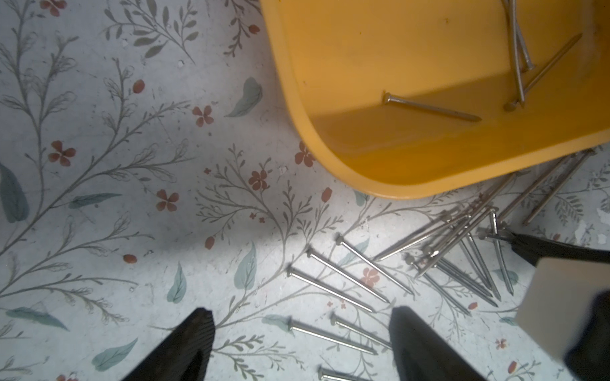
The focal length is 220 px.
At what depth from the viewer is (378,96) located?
149 millimetres

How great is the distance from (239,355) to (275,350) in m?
0.025

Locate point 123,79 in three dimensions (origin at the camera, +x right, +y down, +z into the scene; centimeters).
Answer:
(-10.5, -6.0, 12.7)

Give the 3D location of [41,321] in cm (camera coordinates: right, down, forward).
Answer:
(-16.4, 7.7, 13.4)

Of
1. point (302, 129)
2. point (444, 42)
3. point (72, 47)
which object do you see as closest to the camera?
point (302, 129)

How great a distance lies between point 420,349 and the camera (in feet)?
0.241

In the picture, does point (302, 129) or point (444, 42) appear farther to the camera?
point (444, 42)

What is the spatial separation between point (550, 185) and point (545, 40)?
0.099 metres

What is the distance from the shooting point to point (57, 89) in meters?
0.122

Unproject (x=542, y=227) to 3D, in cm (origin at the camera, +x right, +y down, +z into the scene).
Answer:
(18.7, 2.7, 18.1)

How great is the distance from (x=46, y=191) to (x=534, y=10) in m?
0.329

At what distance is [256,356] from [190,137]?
147mm

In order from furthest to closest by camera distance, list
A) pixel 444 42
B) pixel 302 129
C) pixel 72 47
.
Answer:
pixel 444 42
pixel 72 47
pixel 302 129

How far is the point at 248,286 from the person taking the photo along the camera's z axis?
0.151 meters

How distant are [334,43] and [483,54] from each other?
0.103m

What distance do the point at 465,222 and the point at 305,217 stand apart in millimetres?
121

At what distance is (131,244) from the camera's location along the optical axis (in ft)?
0.450

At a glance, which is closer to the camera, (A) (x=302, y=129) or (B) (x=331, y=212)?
(A) (x=302, y=129)

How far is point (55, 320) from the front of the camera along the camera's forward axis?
13.5 cm

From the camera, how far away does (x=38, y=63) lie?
11.9 cm

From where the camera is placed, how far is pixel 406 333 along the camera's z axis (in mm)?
83

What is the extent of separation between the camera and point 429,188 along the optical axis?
3.61 inches
